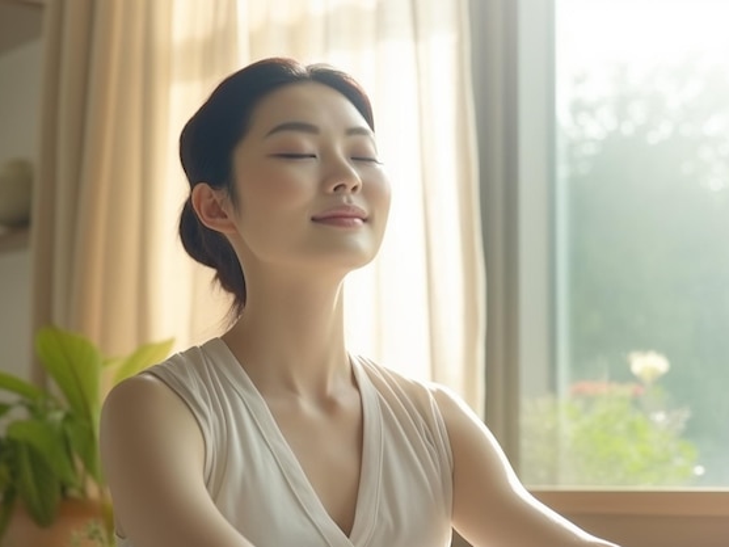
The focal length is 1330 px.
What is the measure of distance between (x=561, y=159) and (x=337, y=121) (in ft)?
3.54

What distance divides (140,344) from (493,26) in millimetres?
958

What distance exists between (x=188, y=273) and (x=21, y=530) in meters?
0.62

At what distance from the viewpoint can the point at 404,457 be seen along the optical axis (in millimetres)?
1454

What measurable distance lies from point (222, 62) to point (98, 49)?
420 mm

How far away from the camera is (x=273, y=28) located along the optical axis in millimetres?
2451

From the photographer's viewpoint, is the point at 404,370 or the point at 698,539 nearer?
the point at 698,539

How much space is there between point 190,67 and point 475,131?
66cm

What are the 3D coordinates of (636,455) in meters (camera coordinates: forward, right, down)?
(2.26, 0.46, 0.31)

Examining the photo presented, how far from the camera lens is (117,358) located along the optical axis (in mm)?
2559

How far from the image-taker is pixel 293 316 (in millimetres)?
1428

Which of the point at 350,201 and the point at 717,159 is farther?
the point at 717,159

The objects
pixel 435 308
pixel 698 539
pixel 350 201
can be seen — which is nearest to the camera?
pixel 350 201

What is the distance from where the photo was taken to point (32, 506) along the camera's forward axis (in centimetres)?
262

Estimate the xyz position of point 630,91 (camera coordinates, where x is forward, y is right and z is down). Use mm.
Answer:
(2324, 462, -317)

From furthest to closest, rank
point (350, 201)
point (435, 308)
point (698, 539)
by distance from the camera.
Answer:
point (435, 308) → point (698, 539) → point (350, 201)

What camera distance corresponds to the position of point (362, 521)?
1365 mm

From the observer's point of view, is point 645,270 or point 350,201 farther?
point 645,270

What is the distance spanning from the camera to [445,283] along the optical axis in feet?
7.29

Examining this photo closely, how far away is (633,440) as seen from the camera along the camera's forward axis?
2273 mm

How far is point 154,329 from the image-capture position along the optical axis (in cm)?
270

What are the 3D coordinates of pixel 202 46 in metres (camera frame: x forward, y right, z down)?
(2.62, -0.32, -0.44)

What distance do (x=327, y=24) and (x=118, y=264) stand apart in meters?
0.73
